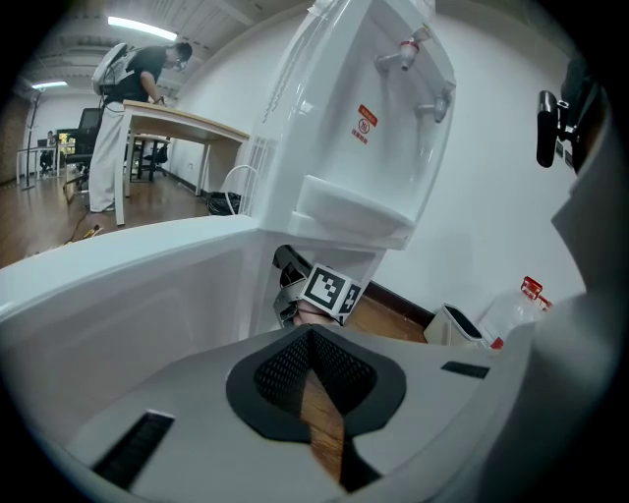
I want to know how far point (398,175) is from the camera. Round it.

8 in

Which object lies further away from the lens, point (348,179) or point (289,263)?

Point (289,263)

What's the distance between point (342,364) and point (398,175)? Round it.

10 in

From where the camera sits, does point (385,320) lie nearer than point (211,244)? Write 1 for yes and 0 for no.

0

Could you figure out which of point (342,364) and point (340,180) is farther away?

Point (340,180)

